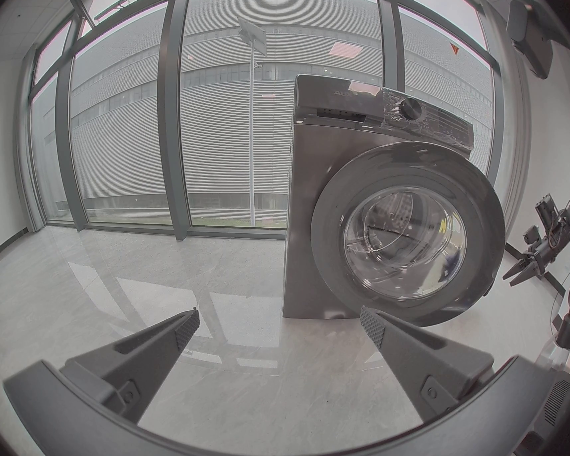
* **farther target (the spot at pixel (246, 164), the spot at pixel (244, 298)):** The spot at pixel (246, 164).
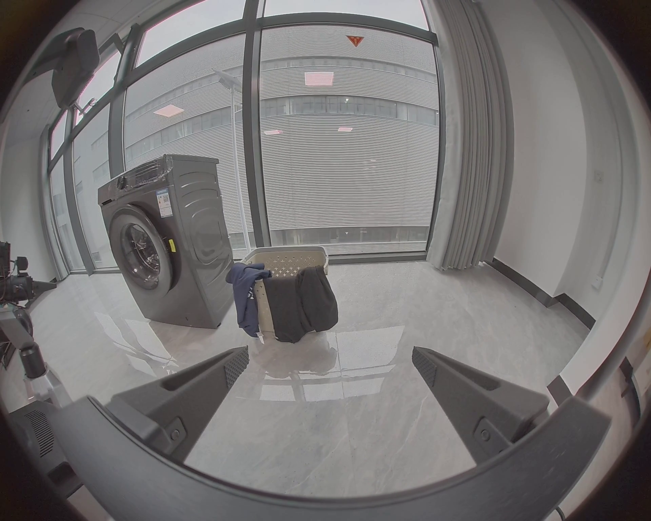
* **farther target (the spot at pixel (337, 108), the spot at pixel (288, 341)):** The spot at pixel (337, 108).
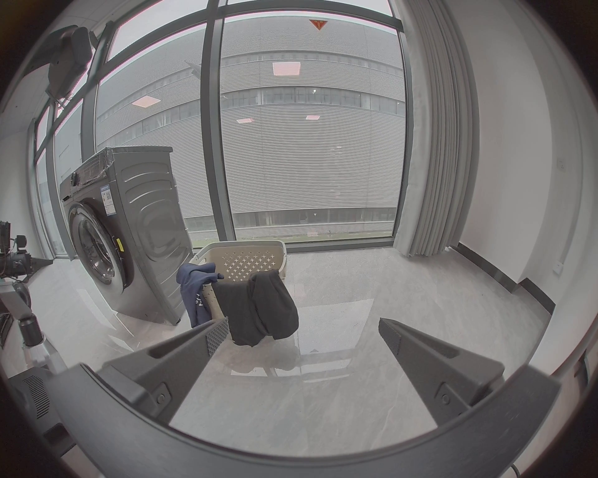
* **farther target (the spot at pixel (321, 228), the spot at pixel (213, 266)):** The spot at pixel (321, 228).
